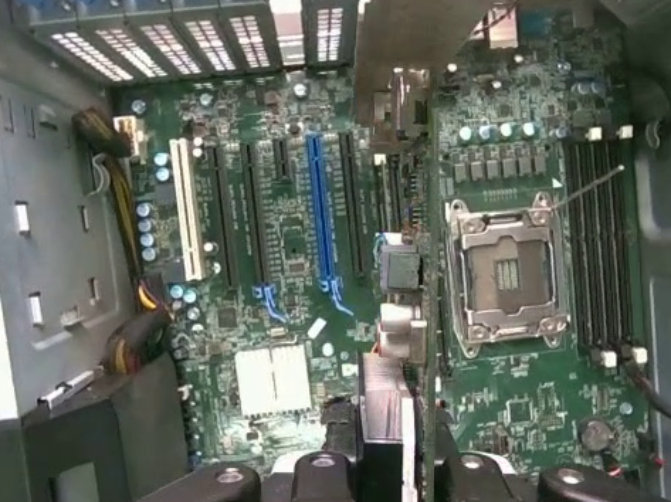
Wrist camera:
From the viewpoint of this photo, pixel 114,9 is twenty-four centimetres away.
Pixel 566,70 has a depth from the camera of thirty-five centimetres.
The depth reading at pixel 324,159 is thirty-five centimetres.
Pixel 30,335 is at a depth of twenty-three centimetres.
